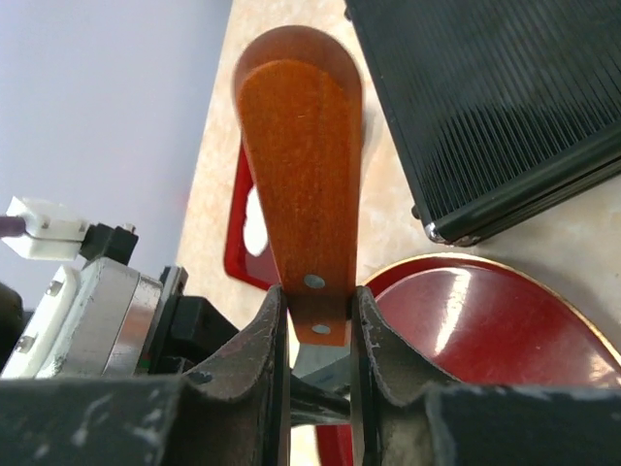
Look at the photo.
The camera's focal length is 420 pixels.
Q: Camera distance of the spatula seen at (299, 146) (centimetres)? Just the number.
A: 8.1
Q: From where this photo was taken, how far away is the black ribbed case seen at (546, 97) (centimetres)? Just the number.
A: 24.8
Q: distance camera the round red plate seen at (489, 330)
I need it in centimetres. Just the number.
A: 32.3
